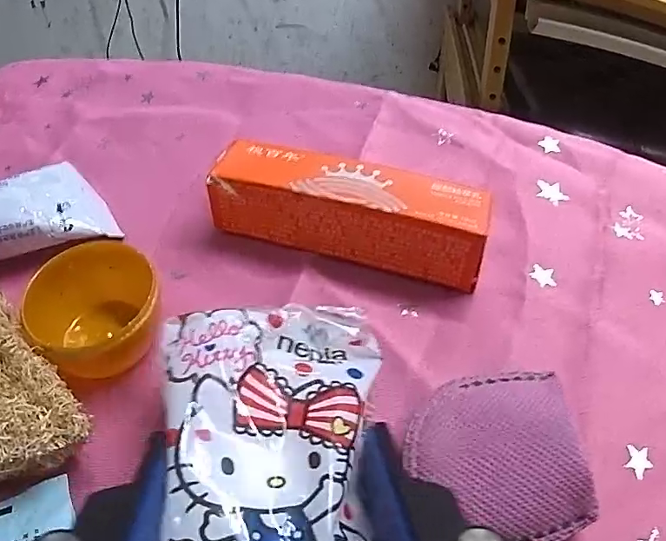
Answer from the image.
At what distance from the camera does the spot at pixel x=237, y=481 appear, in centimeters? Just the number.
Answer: 10.0
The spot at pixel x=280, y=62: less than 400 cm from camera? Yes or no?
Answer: Yes
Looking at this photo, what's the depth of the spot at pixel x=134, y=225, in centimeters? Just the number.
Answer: 18.9
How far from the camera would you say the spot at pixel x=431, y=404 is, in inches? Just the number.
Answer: 5.3
